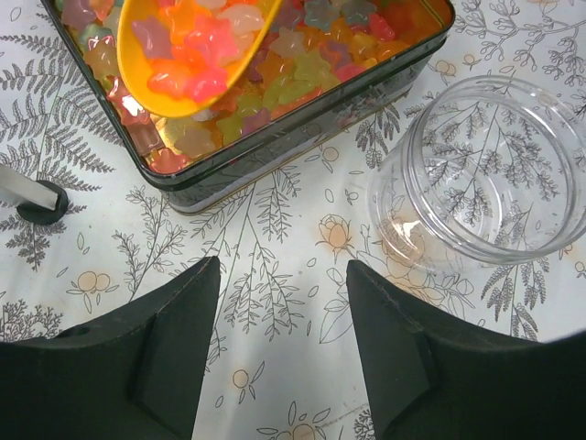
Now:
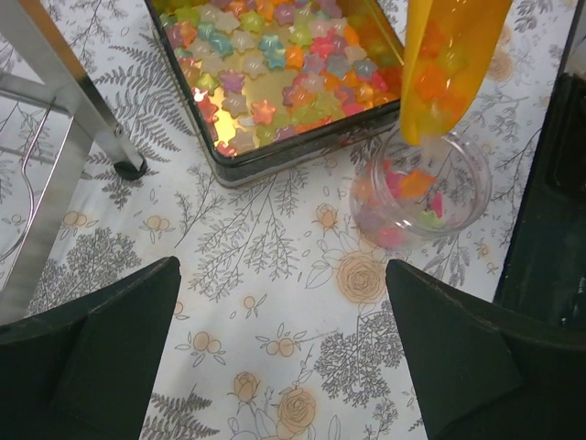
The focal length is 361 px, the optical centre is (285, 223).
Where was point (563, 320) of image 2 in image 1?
out of view
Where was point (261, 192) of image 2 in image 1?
[236, 213]
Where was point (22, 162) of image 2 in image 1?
out of view
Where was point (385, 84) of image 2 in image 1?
[391, 29]
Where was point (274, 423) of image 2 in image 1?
out of view
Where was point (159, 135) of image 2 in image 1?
[81, 152]
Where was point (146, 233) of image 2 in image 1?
[79, 299]
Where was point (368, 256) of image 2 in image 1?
[403, 281]
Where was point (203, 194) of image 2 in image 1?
[154, 229]
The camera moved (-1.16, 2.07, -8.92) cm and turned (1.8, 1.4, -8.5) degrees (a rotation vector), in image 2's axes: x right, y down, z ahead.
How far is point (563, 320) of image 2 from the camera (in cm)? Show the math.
In image 1: out of view, so can't triangulate
Depth by eye ≈ 29.4 cm
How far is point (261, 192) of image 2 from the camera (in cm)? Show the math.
In image 1: (236, 213)
Lens distortion: small
With the camera's turn undone = (236, 213) rotated by (-1.8, -1.4, 8.5) degrees = (228, 216)
Disparity in x = 228 - 261 = -33 px
Pixels from centre = 228 - 285 = -57 px
Depth = (focal length * move right - pixels from centre * move ahead) / disparity = (361 * (-1.16) - (-57) * (-8.92)) / (-33) = (-418.76 - 508.44) / (-33) = -927.2 / (-33) = 28.1 cm
